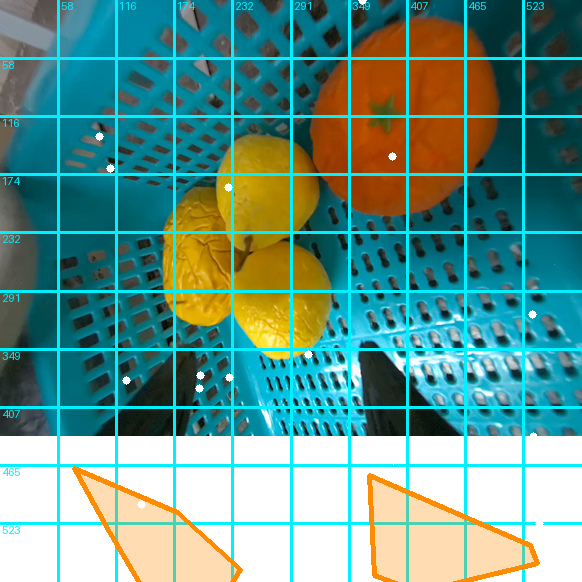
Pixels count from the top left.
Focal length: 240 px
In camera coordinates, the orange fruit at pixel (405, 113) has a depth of 7.8 centimetres.
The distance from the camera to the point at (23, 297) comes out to 9.3 centimetres.
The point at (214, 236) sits 13.9 centimetres from the camera.
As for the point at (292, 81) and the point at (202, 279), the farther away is the point at (202, 279).
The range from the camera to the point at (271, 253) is 12.5 centimetres.
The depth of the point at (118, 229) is 15.4 centimetres.
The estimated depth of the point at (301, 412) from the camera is 17.1 centimetres.
